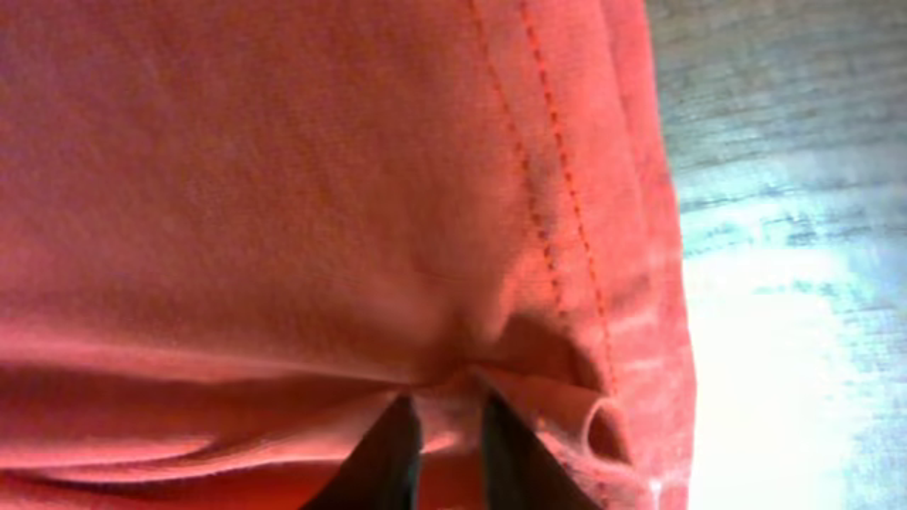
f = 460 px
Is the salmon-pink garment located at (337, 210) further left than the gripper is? yes
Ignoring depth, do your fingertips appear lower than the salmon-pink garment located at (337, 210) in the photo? Yes.
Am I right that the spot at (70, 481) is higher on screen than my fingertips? No.
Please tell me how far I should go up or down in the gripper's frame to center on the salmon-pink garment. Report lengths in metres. It's 0.043 metres up.
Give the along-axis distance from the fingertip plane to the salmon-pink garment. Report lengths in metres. Around 0.008 metres to go.
